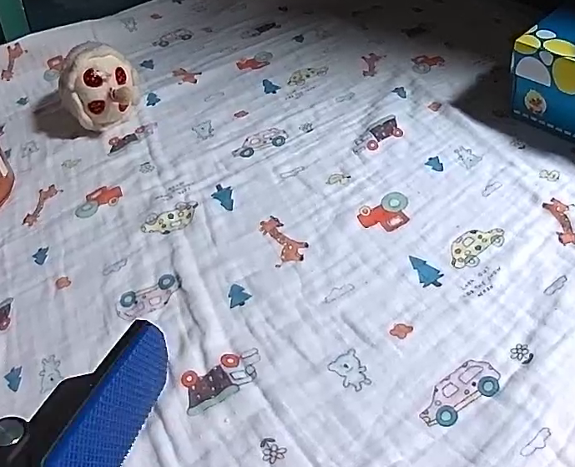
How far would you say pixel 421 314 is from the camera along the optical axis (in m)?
0.317

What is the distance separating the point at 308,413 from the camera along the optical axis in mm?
282

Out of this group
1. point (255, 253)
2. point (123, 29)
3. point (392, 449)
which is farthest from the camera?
point (123, 29)

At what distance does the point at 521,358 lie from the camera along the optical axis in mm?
282

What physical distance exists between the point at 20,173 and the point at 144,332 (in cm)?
44.2

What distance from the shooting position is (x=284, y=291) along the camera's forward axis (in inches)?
13.59

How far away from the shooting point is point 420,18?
616 millimetres

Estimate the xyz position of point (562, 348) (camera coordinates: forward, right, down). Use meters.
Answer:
(0.277, 0.165, 0.075)

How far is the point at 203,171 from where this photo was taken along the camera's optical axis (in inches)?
17.40

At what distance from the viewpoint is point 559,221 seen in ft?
1.148

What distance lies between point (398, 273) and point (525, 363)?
10.6 cm

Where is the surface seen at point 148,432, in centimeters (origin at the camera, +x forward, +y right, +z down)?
(28.4, -8.5, 11.8)

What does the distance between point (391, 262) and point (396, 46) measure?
12.86 inches

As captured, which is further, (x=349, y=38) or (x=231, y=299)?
(x=349, y=38)

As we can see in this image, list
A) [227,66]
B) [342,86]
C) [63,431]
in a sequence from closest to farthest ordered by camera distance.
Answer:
[63,431] < [342,86] < [227,66]

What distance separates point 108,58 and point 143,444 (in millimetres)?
360

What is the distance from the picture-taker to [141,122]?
1.672ft

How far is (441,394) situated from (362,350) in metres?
0.056

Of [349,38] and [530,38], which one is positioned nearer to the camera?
[530,38]

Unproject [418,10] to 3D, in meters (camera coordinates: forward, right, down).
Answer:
(0.634, 0.172, -0.302)

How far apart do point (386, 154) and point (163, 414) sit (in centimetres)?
27.7

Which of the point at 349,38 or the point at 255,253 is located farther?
the point at 349,38

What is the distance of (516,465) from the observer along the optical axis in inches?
9.25
